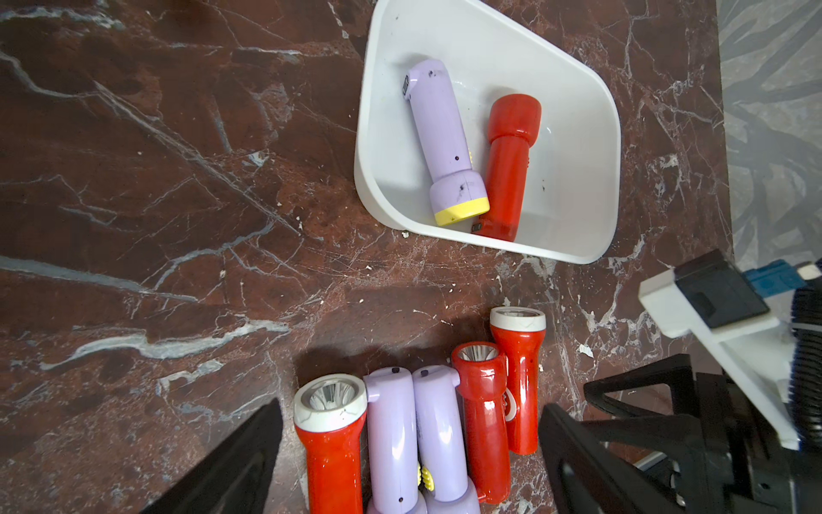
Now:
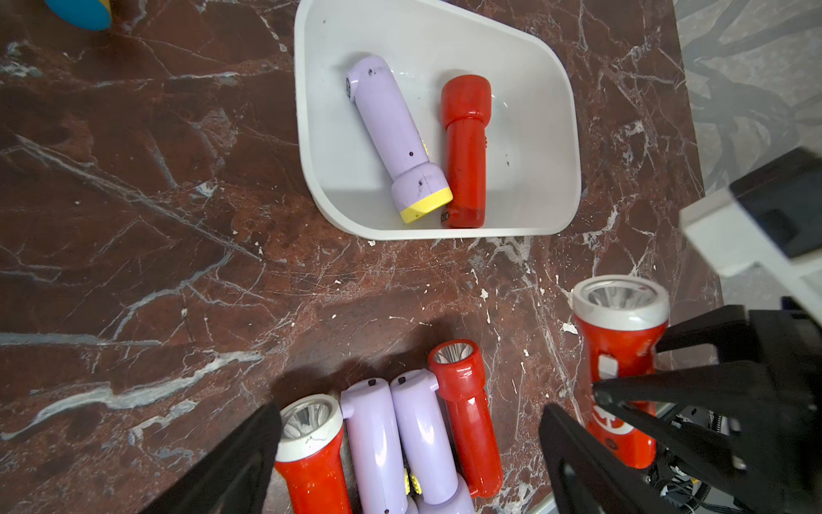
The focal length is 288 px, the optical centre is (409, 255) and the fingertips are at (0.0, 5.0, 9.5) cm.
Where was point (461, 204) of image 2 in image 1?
[495, 217]
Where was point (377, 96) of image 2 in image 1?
[433, 97]
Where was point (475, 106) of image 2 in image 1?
[524, 126]
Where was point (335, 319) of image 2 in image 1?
[362, 304]
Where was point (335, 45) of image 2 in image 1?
[400, 43]
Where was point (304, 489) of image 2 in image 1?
[321, 463]
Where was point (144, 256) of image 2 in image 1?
[193, 213]
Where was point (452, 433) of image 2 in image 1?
[466, 433]
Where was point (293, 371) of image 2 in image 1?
[316, 348]
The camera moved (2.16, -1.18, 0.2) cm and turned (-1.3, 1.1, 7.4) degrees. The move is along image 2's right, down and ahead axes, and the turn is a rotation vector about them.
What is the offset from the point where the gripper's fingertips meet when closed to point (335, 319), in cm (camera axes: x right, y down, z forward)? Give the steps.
Match in image 1: (362, 304)
Lens distortion: small
Without the rotation = (362, 304) rotated by (1.3, -1.1, -7.4) degrees = (363, 303)
Shift in x = 363 - 335 = 28 px
Pixels from centre = 363 - 409 = -46 px
Depth = (focal length * move right - pixels from centre * move ahead) / shift = (288 * 2.16 - (-46) * 0.2) / 28 = (622.08 - (-9.2)) / 28 = 631.28 / 28 = 22.5 cm
Right of the camera: about -5.7 cm
Down from the camera: about 4.7 cm
From the fingertips = (right, down, depth) - fingertips = (-5.7, 4.7, 22.5) - (0.0, 5.0, 9.5) = (-5.7, -0.3, 13.0) cm
Is that point where the fingertips would close? no
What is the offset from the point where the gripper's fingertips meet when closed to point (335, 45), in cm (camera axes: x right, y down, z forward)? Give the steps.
Match in image 1: (400, 43)
Lens distortion: small, but non-square pixels can throw off triangulation
Estimated depth: about 22.0 cm
Right of the camera: about -5.7 cm
Down from the camera: about -15.1 cm
From the fingertips = (right, down, depth) - fingertips = (-5.7, -15.1, 22.0) - (0.0, 5.0, 9.5) = (-5.7, -20.1, 12.5) cm
Is that point where the fingertips would close? no
